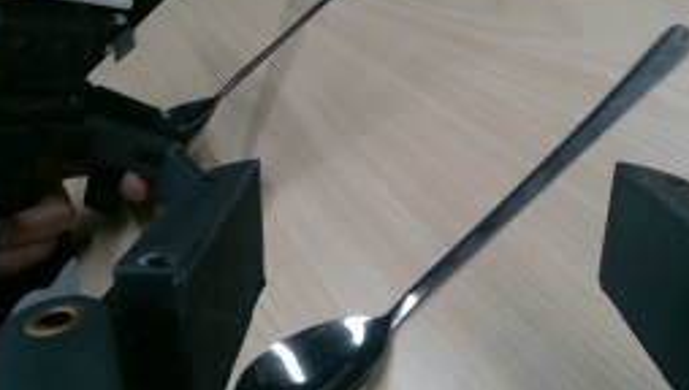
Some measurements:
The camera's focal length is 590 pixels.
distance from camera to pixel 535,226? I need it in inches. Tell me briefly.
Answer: Somewhere near 7.0 inches.
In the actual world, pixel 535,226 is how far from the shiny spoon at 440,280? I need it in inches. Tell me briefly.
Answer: About 1.3 inches apart.
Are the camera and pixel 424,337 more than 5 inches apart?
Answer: Yes
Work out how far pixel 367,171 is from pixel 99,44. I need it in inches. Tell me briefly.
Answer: Estimated: 5.9 inches.
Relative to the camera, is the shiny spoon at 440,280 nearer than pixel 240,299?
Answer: No
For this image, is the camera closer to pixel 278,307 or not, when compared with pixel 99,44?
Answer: Yes
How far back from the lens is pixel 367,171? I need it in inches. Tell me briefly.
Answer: Approximately 9.2 inches.
